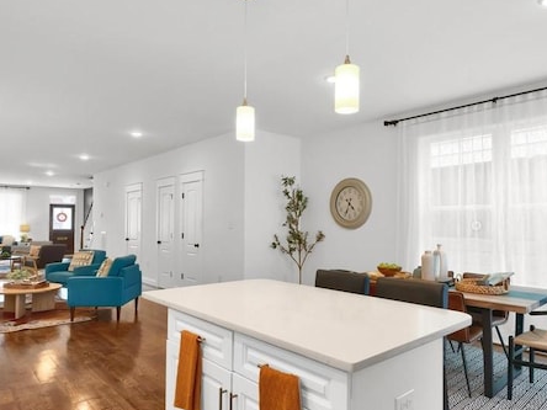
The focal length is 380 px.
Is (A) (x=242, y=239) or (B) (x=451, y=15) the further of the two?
(A) (x=242, y=239)

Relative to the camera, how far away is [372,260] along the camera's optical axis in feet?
16.7

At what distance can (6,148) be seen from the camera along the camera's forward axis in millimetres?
7457

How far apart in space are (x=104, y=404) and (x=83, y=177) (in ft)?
33.8

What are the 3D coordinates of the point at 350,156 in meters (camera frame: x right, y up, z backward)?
(1.11, 0.67, -5.45)

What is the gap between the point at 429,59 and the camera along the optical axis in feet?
11.0

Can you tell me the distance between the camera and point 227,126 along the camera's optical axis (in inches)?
221

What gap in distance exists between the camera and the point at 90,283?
4.79 m

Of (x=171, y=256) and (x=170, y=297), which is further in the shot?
(x=171, y=256)

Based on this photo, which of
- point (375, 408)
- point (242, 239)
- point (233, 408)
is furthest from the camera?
point (242, 239)

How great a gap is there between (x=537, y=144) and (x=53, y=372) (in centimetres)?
490

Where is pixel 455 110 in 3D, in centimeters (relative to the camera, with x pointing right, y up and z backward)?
(204, 105, -426)

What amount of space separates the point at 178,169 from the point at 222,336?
19.3ft

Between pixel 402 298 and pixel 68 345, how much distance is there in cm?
354

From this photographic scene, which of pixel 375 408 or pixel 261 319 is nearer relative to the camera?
pixel 375 408

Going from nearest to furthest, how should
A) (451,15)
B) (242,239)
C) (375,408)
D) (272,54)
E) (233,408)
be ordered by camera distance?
(375,408)
(233,408)
(451,15)
(272,54)
(242,239)

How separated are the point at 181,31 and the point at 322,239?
3646mm

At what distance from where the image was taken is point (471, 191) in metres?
4.08

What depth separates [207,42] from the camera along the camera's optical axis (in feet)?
10.2

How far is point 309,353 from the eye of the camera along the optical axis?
1.15m

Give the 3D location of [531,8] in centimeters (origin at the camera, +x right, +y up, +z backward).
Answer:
(170, 129, -254)

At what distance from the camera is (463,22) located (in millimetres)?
2734

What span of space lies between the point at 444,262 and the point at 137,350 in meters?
3.06
